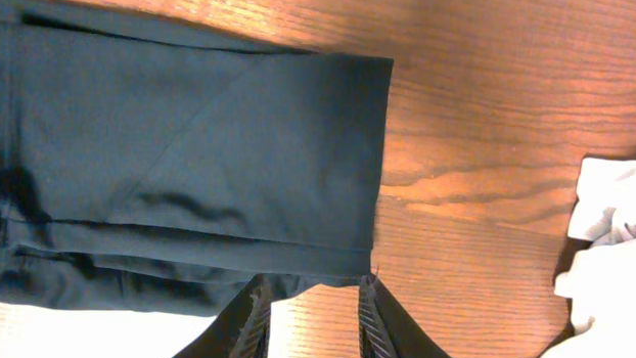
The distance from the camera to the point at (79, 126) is 20.6 cm.
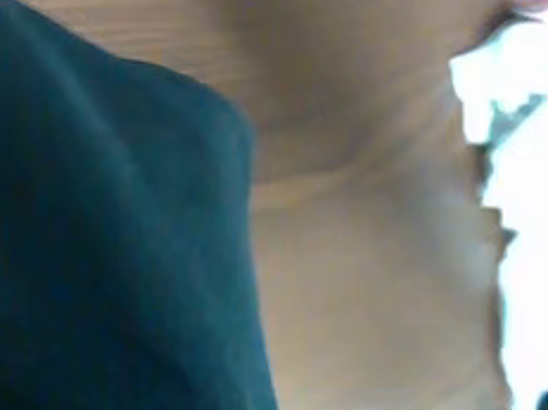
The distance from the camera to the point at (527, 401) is 62.3 cm.
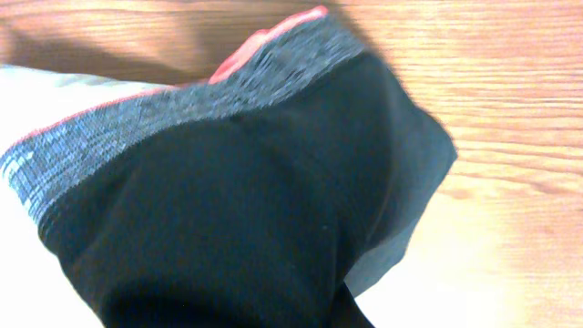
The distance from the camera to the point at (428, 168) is 27.5 cm.
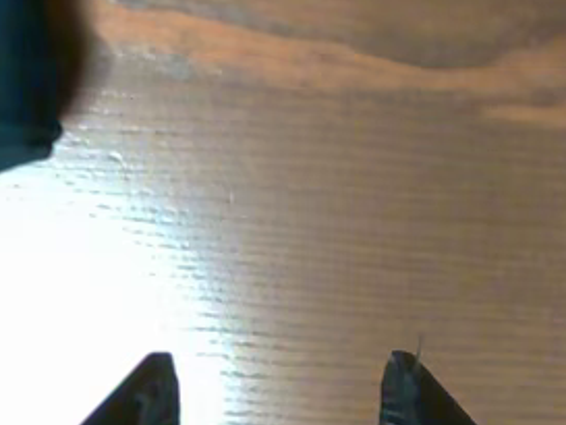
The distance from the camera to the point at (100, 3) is 20.5 cm.
